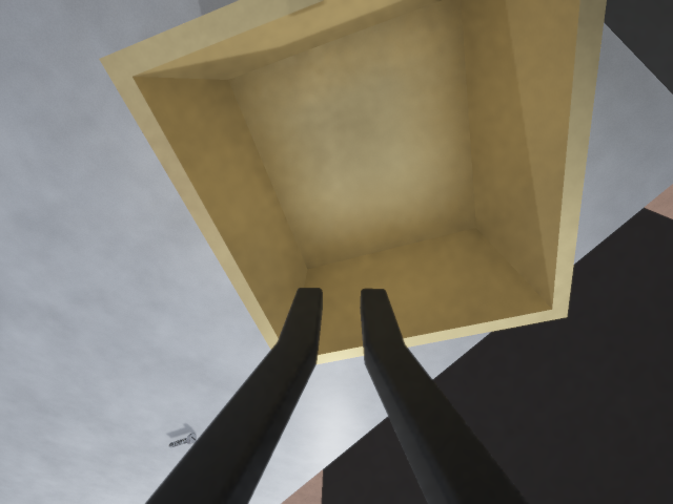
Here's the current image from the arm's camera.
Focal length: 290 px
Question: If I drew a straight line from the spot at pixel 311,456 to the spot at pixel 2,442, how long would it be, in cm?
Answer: That's roughly 39.8 cm.

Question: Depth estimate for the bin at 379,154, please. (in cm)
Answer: Around 18.3 cm.

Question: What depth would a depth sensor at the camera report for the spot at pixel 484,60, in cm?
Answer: About 13.7 cm.

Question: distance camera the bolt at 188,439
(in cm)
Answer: Close to 34.6 cm.

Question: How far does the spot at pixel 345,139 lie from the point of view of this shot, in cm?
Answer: It's roughly 17.9 cm from the lens.

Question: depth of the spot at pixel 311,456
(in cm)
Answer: About 37.8 cm.

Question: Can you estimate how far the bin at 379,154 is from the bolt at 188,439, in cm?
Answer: It comes to 38.5 cm.

